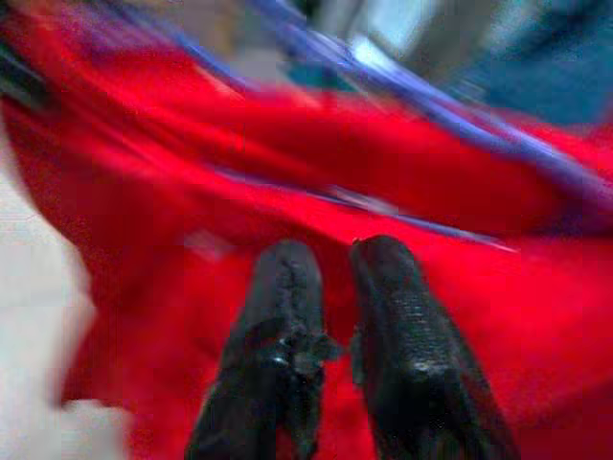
The surface at (x=280, y=314) lies at roughly 67 mm from the camera.
Taking depth into account, the surface at (x=383, y=333) and the surface at (x=319, y=313) are 12 mm apart.
From the viewpoint of this photo, the surface at (x=402, y=333) is 62 mm away.
The z-distance from the camera to the surface at (x=383, y=333) is 63 mm.
Measured point to point, the surface at (x=402, y=333) and the surface at (x=289, y=337) are 18 mm apart.
distance from the surface at (x=280, y=314) to the surface at (x=384, y=310) is roughly 18 mm
